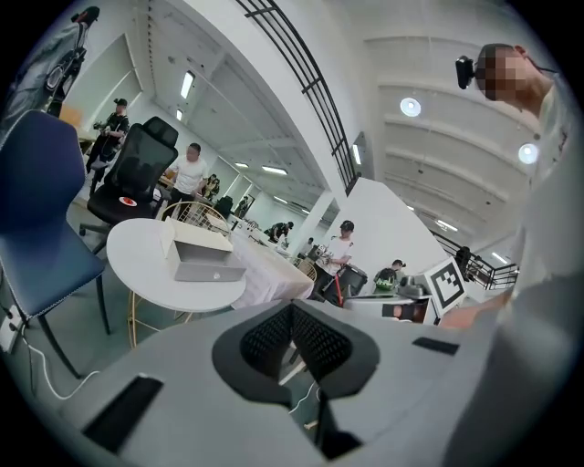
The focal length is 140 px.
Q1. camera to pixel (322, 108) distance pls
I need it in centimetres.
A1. 211.6 centimetres or so.

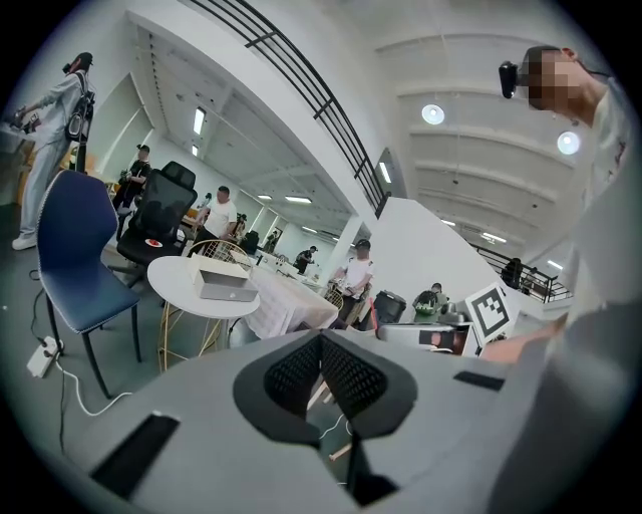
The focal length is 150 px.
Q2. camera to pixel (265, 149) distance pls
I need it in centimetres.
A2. 280.6 centimetres or so.

